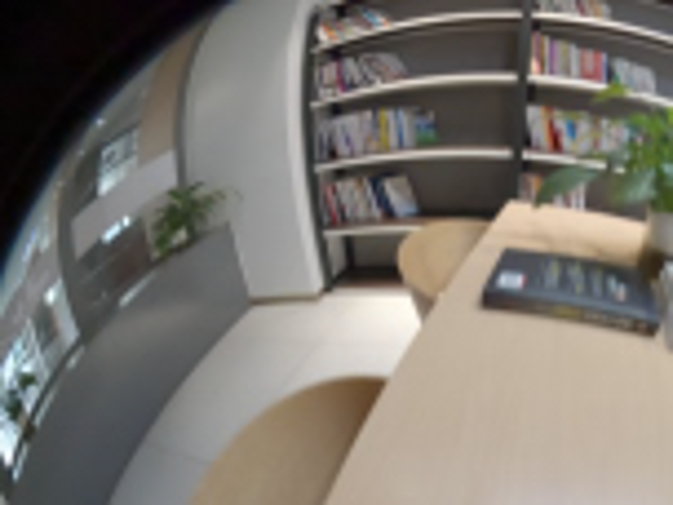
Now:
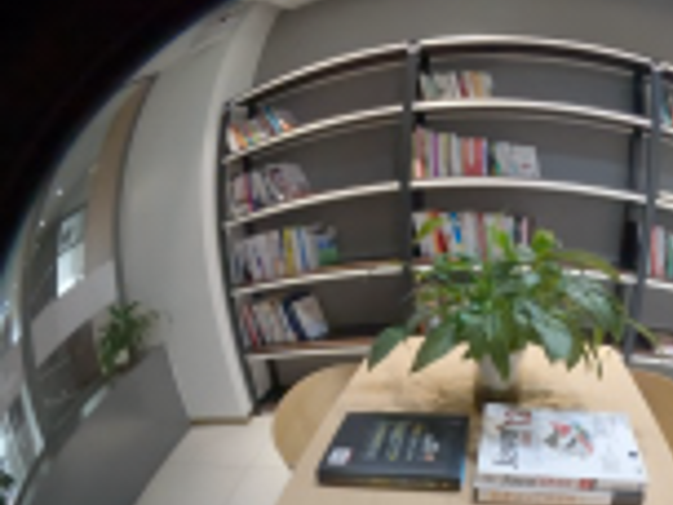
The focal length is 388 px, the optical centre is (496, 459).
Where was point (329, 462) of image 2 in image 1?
[498, 285]
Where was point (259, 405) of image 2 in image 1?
[331, 283]
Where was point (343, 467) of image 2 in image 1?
[518, 291]
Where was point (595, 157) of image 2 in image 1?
out of view
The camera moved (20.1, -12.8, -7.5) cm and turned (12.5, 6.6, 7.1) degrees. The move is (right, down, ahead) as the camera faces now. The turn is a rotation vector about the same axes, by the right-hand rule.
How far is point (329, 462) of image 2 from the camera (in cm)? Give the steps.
Match in image 1: (498, 285)
Lens distortion: too large to triangulate
Depth ≈ 60.8 cm
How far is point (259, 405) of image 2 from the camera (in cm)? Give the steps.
Match in image 1: (331, 283)
Lens distortion: too large to triangulate
Depth ≈ 217.7 cm
